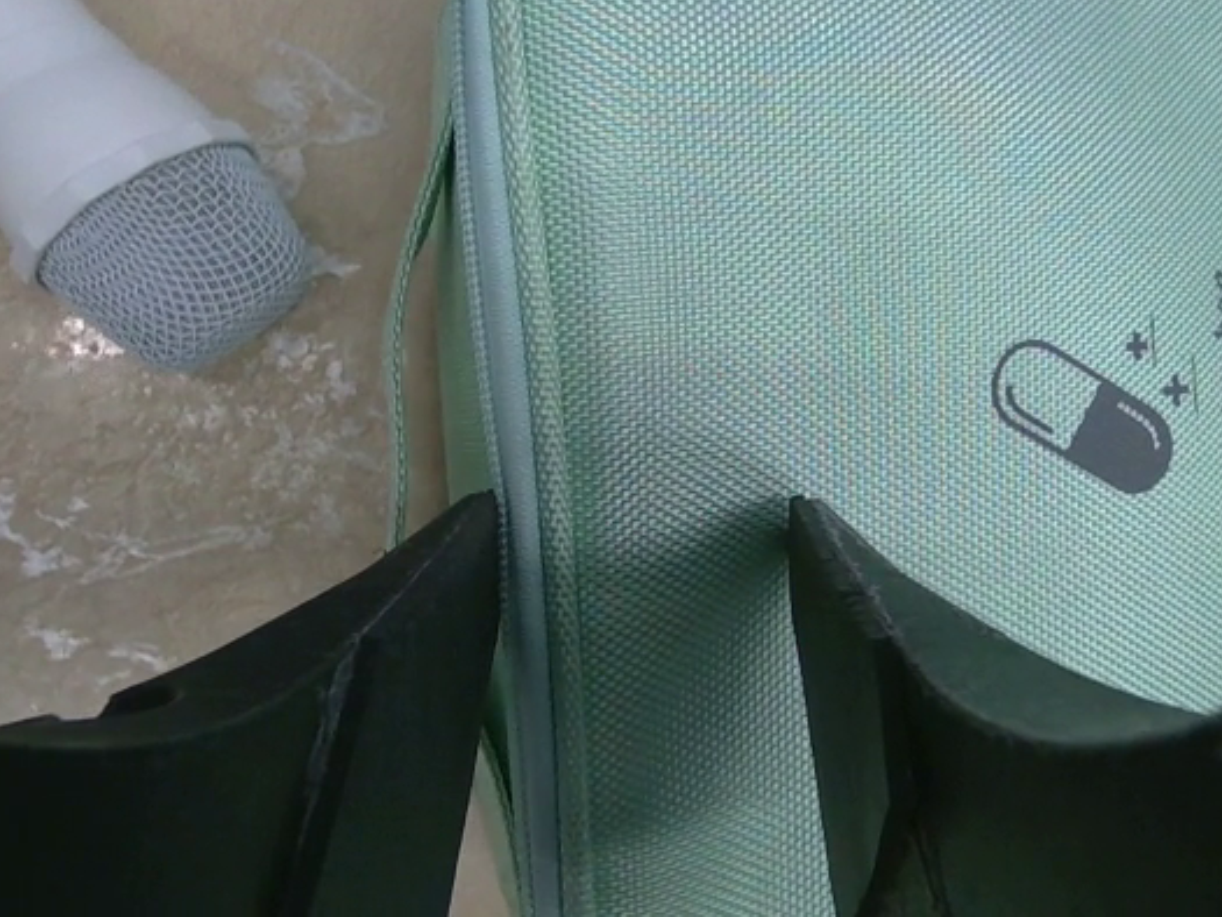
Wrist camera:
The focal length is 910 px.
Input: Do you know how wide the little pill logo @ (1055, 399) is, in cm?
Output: 1.7 cm.
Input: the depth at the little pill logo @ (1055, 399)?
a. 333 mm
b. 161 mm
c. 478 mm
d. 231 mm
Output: b
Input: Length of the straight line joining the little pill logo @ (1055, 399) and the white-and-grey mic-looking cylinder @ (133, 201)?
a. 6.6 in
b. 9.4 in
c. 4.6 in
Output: a
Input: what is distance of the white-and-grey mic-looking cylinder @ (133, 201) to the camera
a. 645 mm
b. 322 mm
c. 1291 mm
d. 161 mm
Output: d
